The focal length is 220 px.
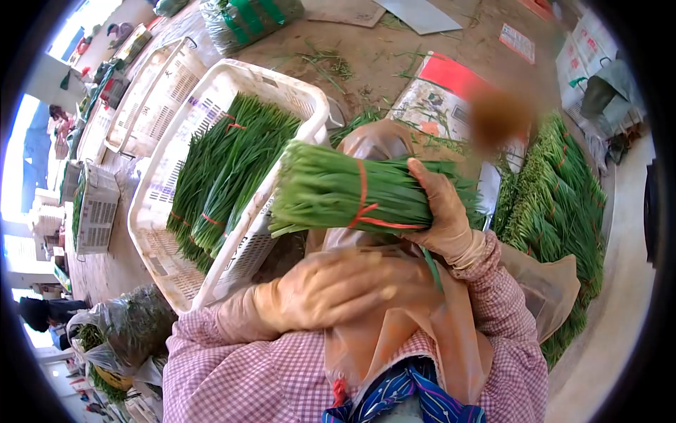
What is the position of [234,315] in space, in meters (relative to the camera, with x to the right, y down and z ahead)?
(-0.125, 0.131, 0.236)

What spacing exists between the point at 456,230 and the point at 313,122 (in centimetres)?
32.7

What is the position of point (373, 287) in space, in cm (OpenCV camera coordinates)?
(4.3, 7.5, 20.9)

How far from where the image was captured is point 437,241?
0.890ft

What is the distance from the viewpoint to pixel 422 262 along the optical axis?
1.051 feet

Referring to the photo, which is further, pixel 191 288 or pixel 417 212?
pixel 191 288

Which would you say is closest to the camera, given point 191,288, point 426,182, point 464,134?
point 426,182

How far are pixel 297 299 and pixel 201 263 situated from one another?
581 mm

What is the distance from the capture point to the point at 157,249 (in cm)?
57.2

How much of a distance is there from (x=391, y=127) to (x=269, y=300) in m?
0.310

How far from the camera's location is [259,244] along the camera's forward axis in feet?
1.995

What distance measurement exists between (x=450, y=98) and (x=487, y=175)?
344 mm

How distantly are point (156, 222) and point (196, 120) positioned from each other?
0.432 metres

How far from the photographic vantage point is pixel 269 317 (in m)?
0.238

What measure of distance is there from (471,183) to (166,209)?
0.967m

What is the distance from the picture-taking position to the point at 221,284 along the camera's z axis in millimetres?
511

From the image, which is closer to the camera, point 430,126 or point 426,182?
point 426,182

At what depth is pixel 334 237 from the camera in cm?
36.5

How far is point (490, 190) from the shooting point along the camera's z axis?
2.069ft

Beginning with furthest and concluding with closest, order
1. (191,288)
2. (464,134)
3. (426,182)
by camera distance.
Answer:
(464,134), (191,288), (426,182)

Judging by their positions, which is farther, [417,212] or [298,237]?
[298,237]

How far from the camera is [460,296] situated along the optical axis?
0.213 m

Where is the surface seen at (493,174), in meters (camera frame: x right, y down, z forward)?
(0.607, -0.149, 0.633)
